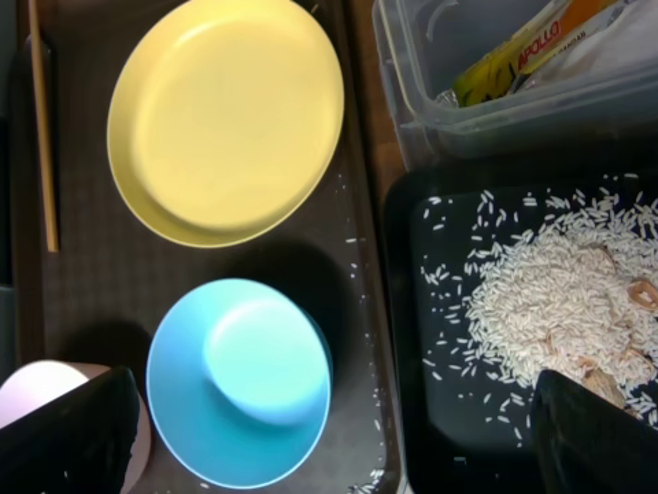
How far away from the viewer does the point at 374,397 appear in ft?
0.91

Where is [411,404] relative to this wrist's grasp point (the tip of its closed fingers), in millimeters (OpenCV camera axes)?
(50, 60, 173)

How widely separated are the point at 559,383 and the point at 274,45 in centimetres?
29.9

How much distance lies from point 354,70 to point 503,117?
0.466 ft

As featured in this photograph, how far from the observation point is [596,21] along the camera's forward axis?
8.89 inches

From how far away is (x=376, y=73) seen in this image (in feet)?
0.96

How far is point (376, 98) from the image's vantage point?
29.2cm

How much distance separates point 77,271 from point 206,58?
19.6cm

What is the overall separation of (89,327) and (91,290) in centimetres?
2.9

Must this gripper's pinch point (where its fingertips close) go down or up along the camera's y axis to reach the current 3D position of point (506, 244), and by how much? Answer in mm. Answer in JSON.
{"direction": "up", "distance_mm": 36}

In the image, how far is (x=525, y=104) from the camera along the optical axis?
0.569 ft

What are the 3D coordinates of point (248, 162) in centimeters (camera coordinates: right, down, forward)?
(-5.7, -6.0, 31.6)

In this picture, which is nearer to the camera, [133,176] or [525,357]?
[525,357]

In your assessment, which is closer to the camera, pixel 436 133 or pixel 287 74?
pixel 436 133

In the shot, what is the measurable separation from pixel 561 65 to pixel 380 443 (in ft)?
0.78

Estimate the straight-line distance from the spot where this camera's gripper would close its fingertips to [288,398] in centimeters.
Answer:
20.8

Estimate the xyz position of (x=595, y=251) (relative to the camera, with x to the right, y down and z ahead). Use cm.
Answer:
(14.7, 0.3, 24.3)

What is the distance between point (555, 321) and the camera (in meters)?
0.24

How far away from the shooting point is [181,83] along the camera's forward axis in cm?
33.8

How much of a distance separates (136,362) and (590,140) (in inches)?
13.20

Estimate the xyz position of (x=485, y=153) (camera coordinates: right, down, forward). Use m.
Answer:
(0.093, -0.056, 0.263)

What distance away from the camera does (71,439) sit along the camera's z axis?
0.07 metres

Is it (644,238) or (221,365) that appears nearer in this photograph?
(644,238)

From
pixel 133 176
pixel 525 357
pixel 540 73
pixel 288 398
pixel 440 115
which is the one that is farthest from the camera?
pixel 133 176

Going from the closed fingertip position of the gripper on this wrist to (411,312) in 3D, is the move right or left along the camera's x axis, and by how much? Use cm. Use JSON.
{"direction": "right", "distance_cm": 5.2}

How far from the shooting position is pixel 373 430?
10.89 inches

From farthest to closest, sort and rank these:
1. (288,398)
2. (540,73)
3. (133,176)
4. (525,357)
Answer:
(133,176) > (288,398) > (525,357) > (540,73)
